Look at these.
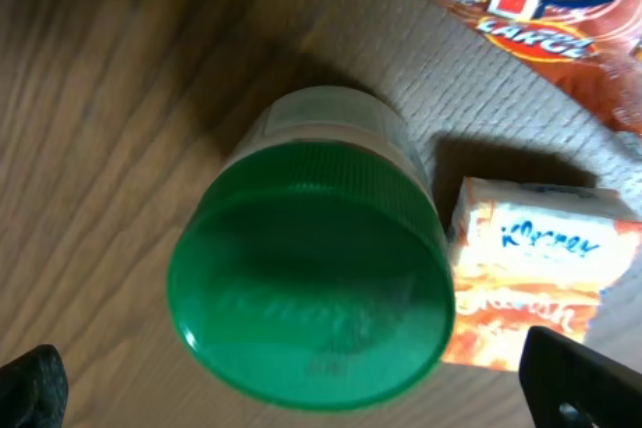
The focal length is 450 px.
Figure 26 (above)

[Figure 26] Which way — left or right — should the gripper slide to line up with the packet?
Right.
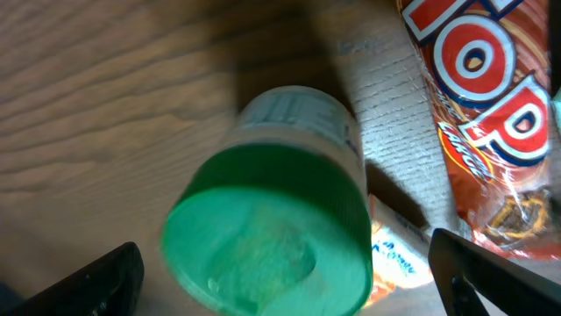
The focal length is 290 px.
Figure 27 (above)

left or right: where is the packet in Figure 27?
Right.
